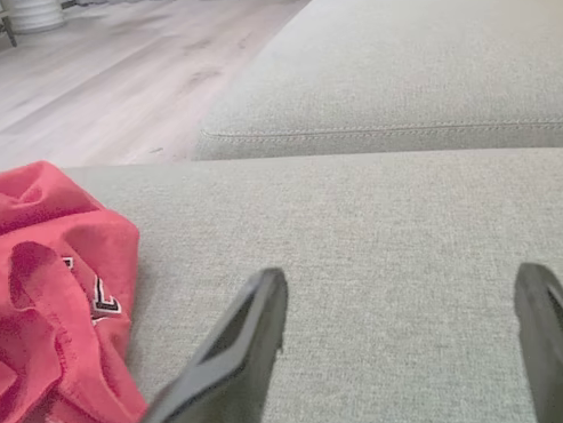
Check if point (32,69) is closer to camera than point (78,106). Reply YES or NO. NO
From point (78,106), how far is point (540,38)? Roughly is fine. Tell me briefly. roughly 1.7 m
Measure point (196,64) to point (83,1), straight line. Roughly is fine. Tell me briefly. roughly 2.3 m
What depth would a depth sensor at the camera report for point (196,64)? Roughly is fine. Tell me briefly. About 2.3 m.
Which lies at a shorter distance from the camera: point (83,1) or point (183,221)? Tell me briefly. Looks like point (183,221).
Who is nearer to the camera, point (540,38) or point (466,409)? Answer in a sentence. Point (466,409) is the nearer one.
What's the 3D distance point (466,409) to point (183,221)? Roughly is fine. Answer in a sentence. It comes to 0.2 m.
